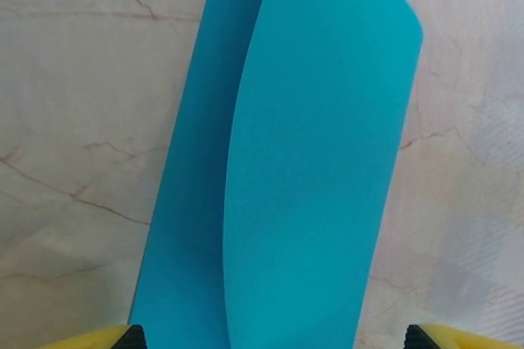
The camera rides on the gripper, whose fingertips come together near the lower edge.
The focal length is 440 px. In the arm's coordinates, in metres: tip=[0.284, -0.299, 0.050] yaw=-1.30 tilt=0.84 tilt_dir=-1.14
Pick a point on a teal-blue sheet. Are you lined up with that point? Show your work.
Teal-blue sheet: pixel (256, 266)
Spot straight below the gripper: (184, 291)
Gap right in the picture ~ 0.018 m
Gap up in the picture ~ 0.002 m
Picture right, in the arm's axes = (cos(yaw), sin(yaw)) = (cos(-1.30), sin(-1.30)) = (0.267, -0.964)
Picture up, in the arm's axes = (-sin(yaw), cos(yaw)) = (0.964, 0.267)
Move = gap right * picture right + gap up * picture up = 0.018 * (0.267, -0.964) + 0.002 * (0.964, 0.267) = (0.007, -0.017) m
Target = tip + move = (0.284, -0.299) + (0.007, -0.017) = (0.291, -0.316) m
Length of the move = sqrt(0.007**2 + (-0.017)**2) = 0.018 m
Lined up (within 0.02 m)? 0.018 < 0.02, so yes
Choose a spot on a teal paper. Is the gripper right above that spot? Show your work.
Teal paper: pixel (335, 47)
Spot straight below the gripper: (184, 291)
Gap right in the picture ~ 0.053 m
Gap up in the picture ~ 0.059 m
Picture right, in the arm's axes = (cos(yaw), sin(yaw)) = (cos(-1.30), sin(-1.30)) = (0.267, -0.964)
Picture up, in the arm's axes = (-sin(yaw), cos(yaw)) = (0.964, 0.267)
Move = gap right * picture right + gap up * picture up = 0.053 * (0.267, -0.964) + 0.059 * (0.964, 0.267) = (0.071, -0.035) m
Target = tip + move = (0.284, -0.299) + (0.071, -0.035) = (0.355, -0.334) m
Length of the move = sqrt(0.071**2 + (-0.035)**2) = 0.079 m
Lined up (within 0.02 m)? 0.079 >= 0.02, so no
